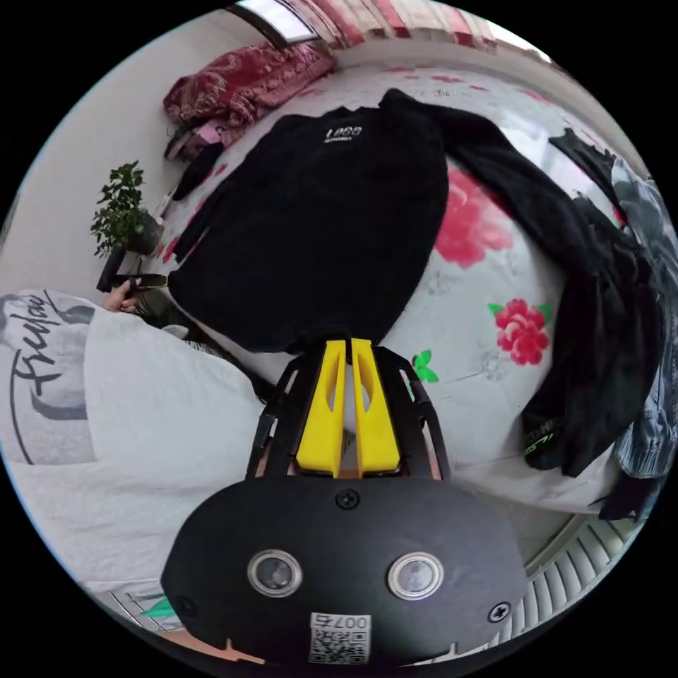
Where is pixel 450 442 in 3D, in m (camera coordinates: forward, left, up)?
(0.212, -0.140, -0.122)

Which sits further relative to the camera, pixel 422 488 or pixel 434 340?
pixel 434 340

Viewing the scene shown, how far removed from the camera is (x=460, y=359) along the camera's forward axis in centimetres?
22.3

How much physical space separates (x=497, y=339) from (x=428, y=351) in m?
0.096

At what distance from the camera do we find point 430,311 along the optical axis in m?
0.246

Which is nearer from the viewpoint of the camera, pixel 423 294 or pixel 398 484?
pixel 398 484

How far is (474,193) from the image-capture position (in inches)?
9.32

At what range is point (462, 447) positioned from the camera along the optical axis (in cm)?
20.6

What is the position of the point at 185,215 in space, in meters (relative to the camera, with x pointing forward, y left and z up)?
(0.661, 0.760, 0.639)

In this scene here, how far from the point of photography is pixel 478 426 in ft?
0.662

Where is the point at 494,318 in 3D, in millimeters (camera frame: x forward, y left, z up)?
(214, -201, 37)

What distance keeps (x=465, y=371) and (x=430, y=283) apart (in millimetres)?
126

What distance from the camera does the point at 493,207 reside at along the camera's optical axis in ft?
0.733

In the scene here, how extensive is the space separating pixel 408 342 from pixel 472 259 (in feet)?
0.513

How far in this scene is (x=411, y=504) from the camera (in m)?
0.041

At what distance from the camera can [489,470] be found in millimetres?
190

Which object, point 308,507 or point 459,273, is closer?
point 308,507

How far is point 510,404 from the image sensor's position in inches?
7.48

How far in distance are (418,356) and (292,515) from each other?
23.4 cm

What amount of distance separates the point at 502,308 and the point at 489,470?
21.7 centimetres

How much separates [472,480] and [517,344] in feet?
0.637
